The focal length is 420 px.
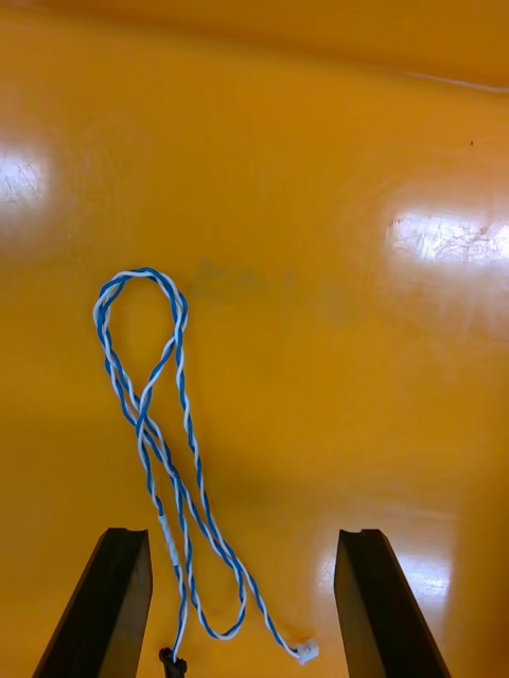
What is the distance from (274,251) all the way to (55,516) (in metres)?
0.117

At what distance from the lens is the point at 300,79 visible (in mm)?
115

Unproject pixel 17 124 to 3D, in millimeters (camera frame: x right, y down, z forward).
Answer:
(-64, -60, 117)

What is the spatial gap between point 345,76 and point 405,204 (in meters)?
0.039

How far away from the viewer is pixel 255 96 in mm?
116

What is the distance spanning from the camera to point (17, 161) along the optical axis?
0.119m

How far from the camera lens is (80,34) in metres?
0.112

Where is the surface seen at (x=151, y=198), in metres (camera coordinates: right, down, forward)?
(-0.027, -0.041, 0.122)

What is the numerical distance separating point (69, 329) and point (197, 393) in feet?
0.147

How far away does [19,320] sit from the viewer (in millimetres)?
129

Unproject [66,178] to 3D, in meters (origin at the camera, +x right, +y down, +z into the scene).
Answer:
(-0.052, -0.046, 0.120)

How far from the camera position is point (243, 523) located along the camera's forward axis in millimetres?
146

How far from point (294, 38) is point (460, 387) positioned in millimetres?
115

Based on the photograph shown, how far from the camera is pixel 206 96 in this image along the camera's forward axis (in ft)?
0.380

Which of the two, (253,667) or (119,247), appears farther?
(253,667)

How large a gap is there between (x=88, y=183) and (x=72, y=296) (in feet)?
0.110

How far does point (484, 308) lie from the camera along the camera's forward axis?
0.130m

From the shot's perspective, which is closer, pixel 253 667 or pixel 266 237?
pixel 266 237

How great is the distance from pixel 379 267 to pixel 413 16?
0.067 metres

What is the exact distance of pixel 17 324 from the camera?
130 millimetres

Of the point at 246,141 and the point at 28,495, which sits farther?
the point at 28,495
